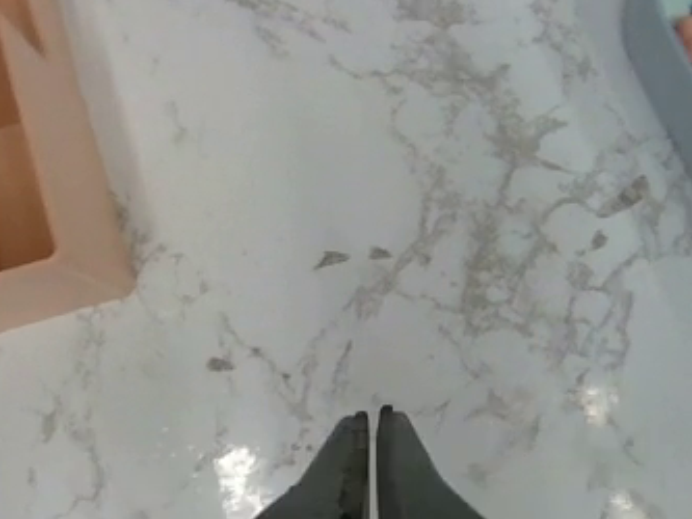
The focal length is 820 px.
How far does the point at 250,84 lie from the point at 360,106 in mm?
47

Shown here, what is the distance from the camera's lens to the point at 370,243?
34.0 centimetres

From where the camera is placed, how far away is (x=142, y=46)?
354mm

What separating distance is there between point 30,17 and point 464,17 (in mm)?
179

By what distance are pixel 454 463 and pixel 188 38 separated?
0.688 ft

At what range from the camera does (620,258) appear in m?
0.339

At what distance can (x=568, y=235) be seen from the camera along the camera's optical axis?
341 mm

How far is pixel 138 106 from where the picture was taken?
1.147ft

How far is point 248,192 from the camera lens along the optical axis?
0.344m

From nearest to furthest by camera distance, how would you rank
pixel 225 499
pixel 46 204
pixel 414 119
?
1. pixel 46 204
2. pixel 225 499
3. pixel 414 119

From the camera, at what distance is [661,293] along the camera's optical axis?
33.7cm

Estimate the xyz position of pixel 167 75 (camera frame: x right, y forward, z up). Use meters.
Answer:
(-0.075, 0.352, 0.076)

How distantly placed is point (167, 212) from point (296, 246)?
5.5 cm

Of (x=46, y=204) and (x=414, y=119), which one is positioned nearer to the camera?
(x=46, y=204)

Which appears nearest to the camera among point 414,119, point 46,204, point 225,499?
point 46,204

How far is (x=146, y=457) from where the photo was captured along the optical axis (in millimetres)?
327

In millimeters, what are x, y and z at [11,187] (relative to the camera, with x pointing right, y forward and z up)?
(-137, 342, 29)

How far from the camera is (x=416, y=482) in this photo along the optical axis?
103 millimetres

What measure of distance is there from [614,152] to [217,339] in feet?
0.604

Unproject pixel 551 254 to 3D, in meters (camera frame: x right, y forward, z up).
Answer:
(0.086, 0.340, 0.002)

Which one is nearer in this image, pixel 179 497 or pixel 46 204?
pixel 46 204

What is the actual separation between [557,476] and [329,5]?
0.722 ft
